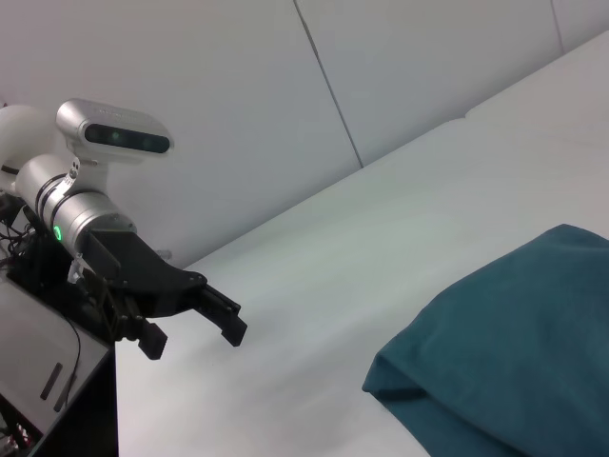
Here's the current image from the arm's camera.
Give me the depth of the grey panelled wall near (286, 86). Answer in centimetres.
I'd estimate 81 cm.
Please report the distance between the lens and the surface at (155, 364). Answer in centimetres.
The surface at (155, 364) sits about 65 cm away.
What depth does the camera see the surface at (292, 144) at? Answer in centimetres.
Somewhere near 84 cm.
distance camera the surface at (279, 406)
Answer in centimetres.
Approximately 51 cm.
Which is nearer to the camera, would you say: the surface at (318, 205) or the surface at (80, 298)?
Should be the surface at (318, 205).
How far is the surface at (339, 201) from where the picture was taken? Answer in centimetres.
I'd say 81 cm.
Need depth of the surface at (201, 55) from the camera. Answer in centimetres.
Somewhere near 76 cm.
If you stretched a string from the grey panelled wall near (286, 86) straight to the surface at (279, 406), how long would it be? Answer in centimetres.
About 47 cm, straight-line.
